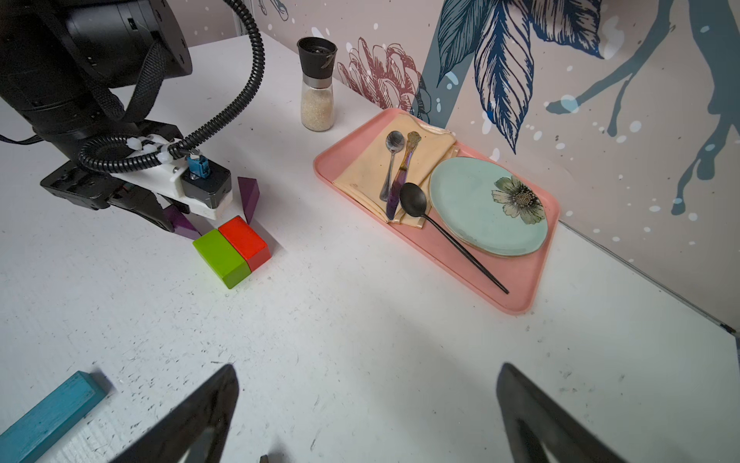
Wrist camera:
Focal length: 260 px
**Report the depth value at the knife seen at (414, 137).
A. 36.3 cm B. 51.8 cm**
B

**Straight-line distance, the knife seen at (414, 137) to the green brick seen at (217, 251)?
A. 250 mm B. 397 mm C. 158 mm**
B

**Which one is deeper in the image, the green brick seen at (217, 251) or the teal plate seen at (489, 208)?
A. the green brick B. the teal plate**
B

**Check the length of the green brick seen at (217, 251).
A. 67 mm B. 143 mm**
A

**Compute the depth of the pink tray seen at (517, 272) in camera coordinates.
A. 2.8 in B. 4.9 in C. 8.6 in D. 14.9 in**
D

